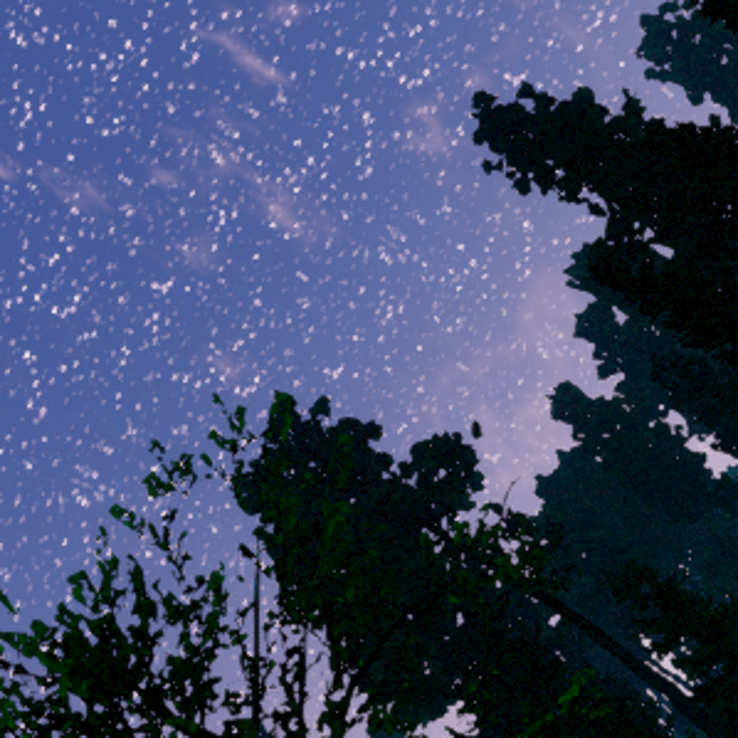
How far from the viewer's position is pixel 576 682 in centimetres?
1451

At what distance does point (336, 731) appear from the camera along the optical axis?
9922 millimetres

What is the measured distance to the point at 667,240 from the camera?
62.8 meters

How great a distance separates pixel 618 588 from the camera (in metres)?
60.7
